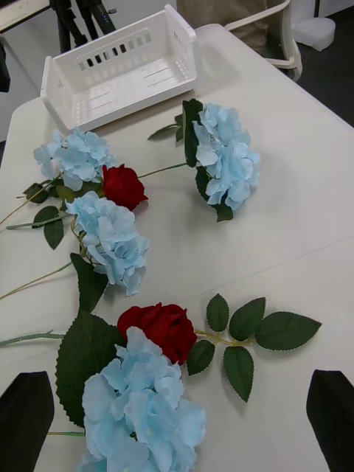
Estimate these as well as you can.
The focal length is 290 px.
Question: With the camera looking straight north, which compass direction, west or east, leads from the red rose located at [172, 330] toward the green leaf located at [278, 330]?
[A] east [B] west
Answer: A

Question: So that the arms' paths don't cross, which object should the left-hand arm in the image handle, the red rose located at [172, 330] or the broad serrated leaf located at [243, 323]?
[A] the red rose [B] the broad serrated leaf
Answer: A

